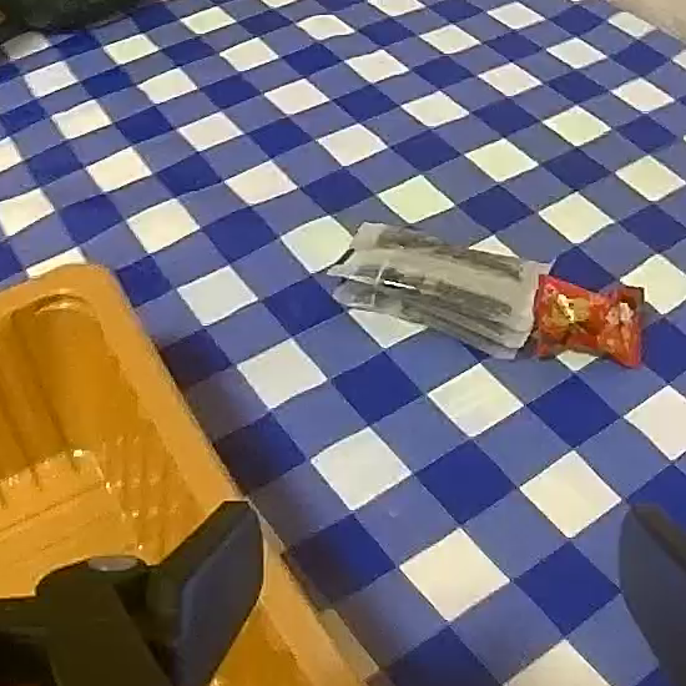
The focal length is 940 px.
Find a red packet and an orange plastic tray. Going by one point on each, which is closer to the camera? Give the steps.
Red packet: at (569, 319), depth ≈ 36.7 cm
Orange plastic tray: at (15, 438), depth ≈ 31.1 cm
Comparison: 31.1 < 36.7
Answer: orange plastic tray
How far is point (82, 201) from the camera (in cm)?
42.7
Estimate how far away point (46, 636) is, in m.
0.083
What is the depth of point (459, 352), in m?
0.373
